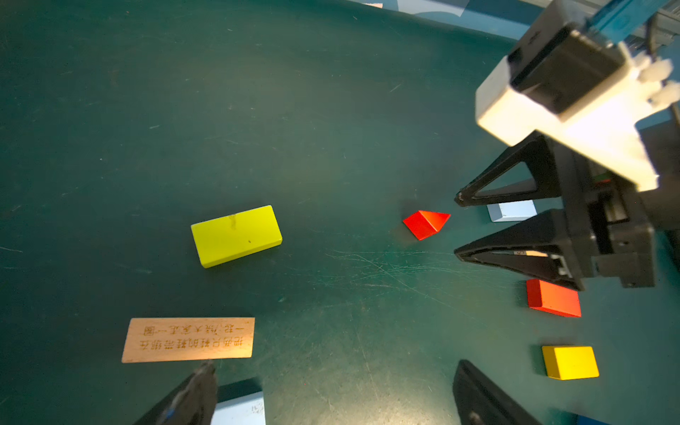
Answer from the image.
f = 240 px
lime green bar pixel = (238, 236)
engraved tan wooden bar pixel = (190, 339)
